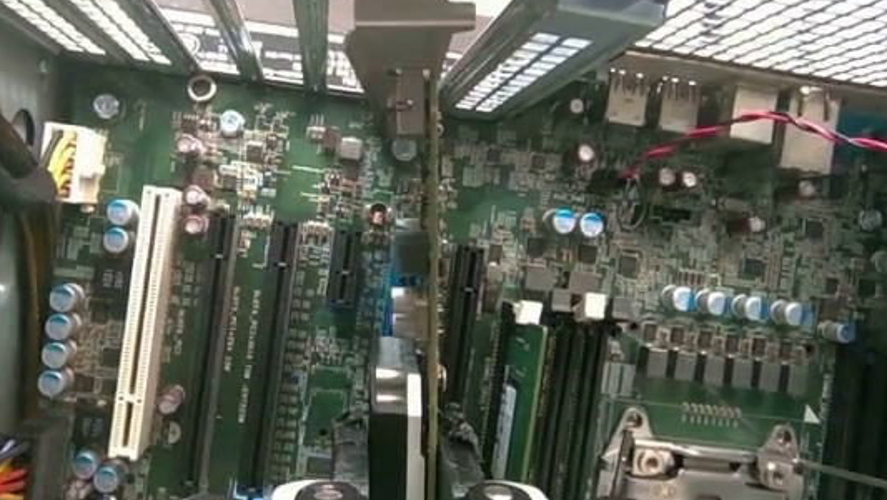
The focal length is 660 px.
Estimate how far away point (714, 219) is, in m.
0.230
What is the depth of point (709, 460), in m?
0.227
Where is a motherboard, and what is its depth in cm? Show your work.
Location: (644, 315)
Opposite edges: (51, 301), (853, 329)
Apparent size = √((853 - 51)² + (329 - 301)²) = 802 px
Real size ≈ 27.5 cm
Depth = focal length × real size / apparent size = 660 × 27.5 / 802 = 22.6 cm
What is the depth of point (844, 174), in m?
0.233
